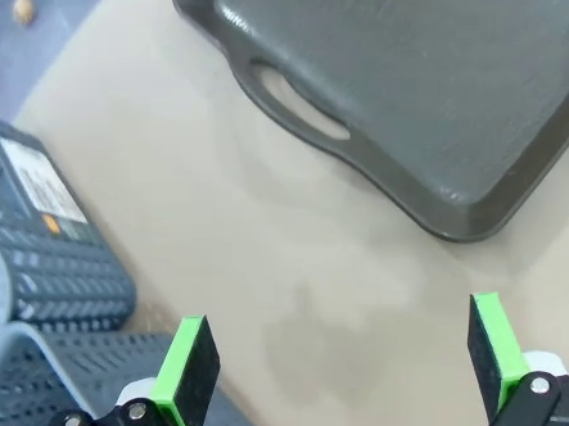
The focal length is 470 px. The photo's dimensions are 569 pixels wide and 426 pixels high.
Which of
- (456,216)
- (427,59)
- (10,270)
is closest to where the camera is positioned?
(10,270)

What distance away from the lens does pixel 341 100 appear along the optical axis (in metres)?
0.290

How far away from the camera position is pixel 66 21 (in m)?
1.727

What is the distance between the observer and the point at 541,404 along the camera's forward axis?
8.2 centimetres

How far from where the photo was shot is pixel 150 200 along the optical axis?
0.334m

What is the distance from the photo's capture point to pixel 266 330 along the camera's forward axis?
0.966ft

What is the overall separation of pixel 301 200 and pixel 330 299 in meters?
0.065

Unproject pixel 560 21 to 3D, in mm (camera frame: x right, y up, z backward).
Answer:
(178, 122, -246)

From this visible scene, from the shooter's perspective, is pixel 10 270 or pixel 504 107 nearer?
pixel 10 270

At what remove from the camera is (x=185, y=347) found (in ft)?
0.411

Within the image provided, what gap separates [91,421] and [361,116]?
0.238 meters

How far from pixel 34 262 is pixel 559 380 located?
257 millimetres

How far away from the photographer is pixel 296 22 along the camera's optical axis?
306mm

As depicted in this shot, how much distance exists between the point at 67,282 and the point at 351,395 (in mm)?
185

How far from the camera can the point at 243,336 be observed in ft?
0.981

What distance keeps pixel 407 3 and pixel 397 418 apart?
0.267 m

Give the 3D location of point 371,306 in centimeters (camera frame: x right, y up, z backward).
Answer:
(5.2, -5.6, -27.4)

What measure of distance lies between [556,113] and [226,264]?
0.760ft

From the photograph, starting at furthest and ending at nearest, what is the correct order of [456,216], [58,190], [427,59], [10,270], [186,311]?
[58,190], [186,311], [427,59], [456,216], [10,270]

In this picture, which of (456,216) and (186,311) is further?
(186,311)

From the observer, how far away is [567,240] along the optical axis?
0.239 m

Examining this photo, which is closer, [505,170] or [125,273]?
[505,170]

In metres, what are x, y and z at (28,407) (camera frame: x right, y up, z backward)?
(-0.174, -0.134, -0.266)
